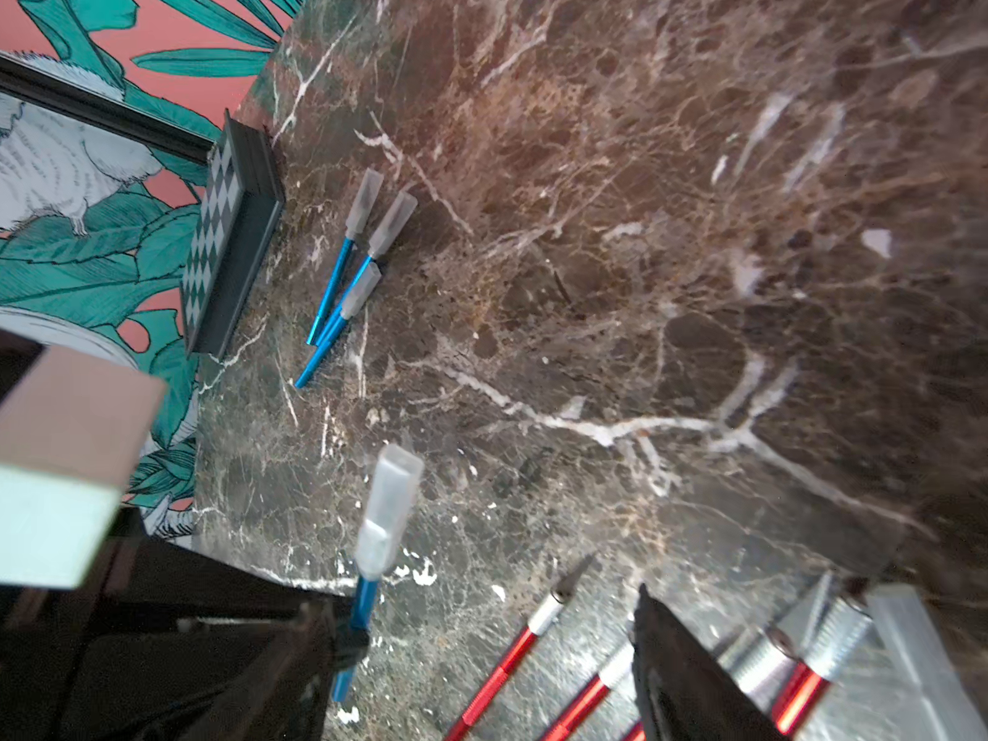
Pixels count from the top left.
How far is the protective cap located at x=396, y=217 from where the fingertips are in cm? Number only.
22.7
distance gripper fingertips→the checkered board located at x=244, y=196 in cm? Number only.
43.3
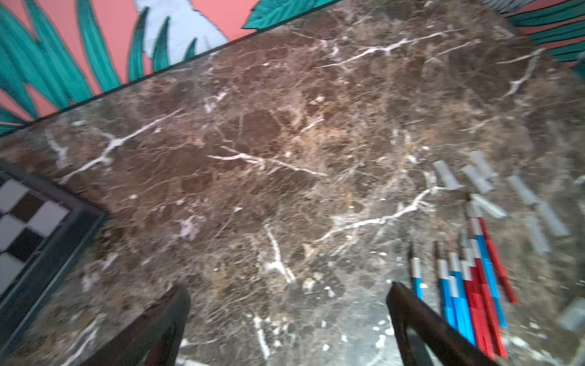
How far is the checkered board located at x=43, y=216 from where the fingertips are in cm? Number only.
29.7
